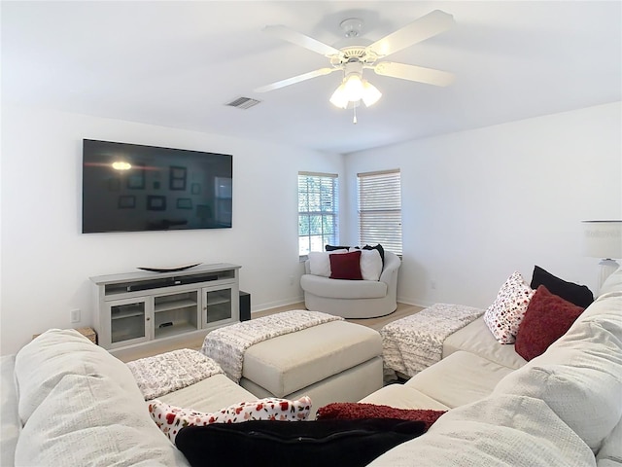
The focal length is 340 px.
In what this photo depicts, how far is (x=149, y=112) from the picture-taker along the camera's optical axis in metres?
3.36

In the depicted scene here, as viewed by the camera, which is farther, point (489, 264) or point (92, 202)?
point (489, 264)

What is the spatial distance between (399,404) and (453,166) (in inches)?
141

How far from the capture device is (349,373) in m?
2.18

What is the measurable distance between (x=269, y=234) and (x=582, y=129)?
147 inches

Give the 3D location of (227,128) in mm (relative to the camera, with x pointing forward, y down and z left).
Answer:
(4035, -1237, 984)

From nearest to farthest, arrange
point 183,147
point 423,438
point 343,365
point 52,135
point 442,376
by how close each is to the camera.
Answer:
point 423,438
point 442,376
point 343,365
point 52,135
point 183,147

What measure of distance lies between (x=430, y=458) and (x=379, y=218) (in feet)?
15.7

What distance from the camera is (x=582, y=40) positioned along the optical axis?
207 cm

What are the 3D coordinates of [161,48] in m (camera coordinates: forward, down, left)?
(2.12, -1.15, 0.93)

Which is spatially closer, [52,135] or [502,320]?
[502,320]

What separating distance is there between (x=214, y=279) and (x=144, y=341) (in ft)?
3.05

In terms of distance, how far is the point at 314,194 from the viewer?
5.39m

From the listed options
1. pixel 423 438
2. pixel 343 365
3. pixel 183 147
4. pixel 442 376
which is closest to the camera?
pixel 423 438

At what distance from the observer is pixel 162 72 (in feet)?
8.09

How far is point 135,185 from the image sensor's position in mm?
3627

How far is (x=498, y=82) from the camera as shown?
2.71 metres

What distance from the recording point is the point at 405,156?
485 cm

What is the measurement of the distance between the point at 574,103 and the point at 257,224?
372cm

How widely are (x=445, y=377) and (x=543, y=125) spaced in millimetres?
3213

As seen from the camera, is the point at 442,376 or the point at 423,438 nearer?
the point at 423,438

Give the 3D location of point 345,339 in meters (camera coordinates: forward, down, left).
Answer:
(2.26, 0.70, -0.23)

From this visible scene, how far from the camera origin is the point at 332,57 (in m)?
1.91
